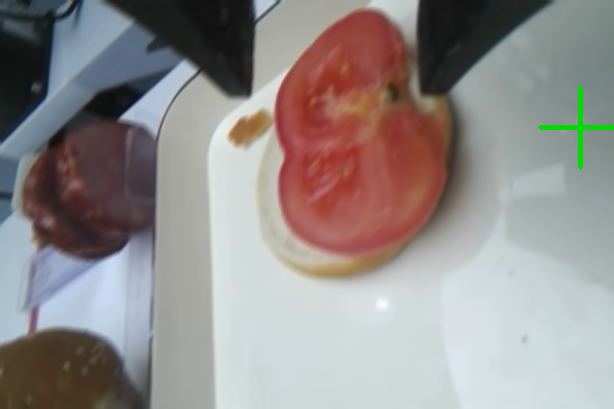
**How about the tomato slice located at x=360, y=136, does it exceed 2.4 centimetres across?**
yes

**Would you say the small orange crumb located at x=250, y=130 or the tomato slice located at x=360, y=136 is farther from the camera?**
small orange crumb

